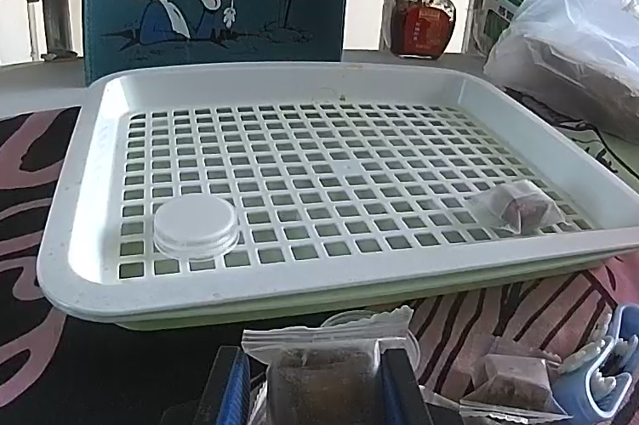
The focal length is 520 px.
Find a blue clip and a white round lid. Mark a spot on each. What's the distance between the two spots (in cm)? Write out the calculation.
Blue clip: pixel (612, 364), depth ~ 19.0 cm
White round lid: pixel (196, 223), depth ~ 23.1 cm
Offset in the image plane ~ 18.9 cm
Depth offset = 23.1 - 19.0 = 4.1 cm
Straight-line distance = sqrt(offset in the image plane**2 + depth offset**2) = sqrt(18.9**2 + 4.1**2) = 19.3 cm
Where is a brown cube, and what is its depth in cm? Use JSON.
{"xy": [324, 415], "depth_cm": 11.5}
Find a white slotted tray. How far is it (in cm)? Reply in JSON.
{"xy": [101, 245], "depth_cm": 22.9}
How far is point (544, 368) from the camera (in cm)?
17.7
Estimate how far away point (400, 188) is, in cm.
29.7
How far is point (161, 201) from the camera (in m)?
0.265
